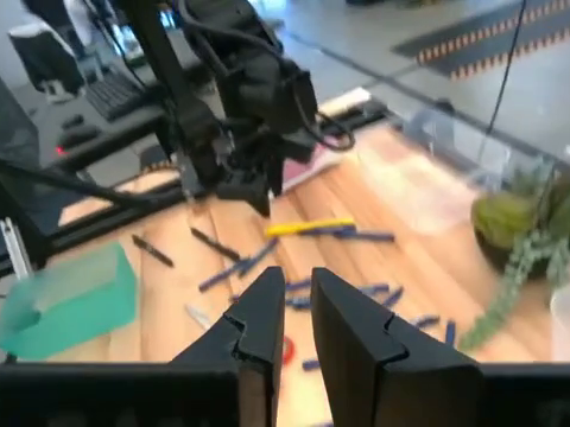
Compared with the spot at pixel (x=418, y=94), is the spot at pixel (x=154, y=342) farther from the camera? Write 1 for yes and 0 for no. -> 0
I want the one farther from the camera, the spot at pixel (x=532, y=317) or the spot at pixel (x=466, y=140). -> spot at pixel (x=466, y=140)
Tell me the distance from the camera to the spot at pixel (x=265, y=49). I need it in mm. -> 409
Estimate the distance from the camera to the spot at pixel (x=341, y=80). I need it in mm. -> 3133
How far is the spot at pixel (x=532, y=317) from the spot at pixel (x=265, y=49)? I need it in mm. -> 391
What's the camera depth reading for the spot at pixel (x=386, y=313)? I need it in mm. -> 77
